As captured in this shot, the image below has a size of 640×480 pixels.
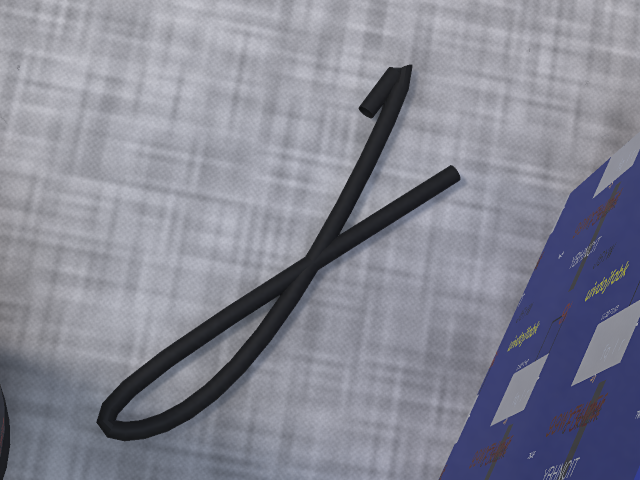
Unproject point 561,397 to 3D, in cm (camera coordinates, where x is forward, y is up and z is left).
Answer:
(40.8, -4.1, -6.3)

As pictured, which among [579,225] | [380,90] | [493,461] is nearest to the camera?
[493,461]

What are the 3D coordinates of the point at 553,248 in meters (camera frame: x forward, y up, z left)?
(0.531, -0.003, -0.080)

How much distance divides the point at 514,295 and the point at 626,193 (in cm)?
9.7

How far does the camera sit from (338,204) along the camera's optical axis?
1.766 feet

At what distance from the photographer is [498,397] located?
49.4 cm

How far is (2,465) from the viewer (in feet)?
1.593

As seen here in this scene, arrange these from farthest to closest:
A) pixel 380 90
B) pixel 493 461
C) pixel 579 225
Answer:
1. pixel 380 90
2. pixel 579 225
3. pixel 493 461

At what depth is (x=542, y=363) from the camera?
45.3 centimetres

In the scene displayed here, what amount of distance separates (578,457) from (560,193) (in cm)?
21.0

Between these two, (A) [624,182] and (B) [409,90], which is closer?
(A) [624,182]

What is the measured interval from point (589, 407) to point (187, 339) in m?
0.181

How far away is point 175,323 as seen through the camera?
0.526 m

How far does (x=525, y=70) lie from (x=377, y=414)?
138mm

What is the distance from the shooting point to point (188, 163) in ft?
1.771

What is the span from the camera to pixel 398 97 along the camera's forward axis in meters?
0.550

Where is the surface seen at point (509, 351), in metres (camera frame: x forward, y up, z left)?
(0.515, -0.037, -0.063)

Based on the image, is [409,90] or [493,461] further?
[409,90]

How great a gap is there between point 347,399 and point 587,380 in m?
0.151

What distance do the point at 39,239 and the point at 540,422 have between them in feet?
0.637

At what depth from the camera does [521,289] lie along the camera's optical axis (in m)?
0.547

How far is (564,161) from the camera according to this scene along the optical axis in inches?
22.07

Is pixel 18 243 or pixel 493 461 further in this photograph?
pixel 18 243
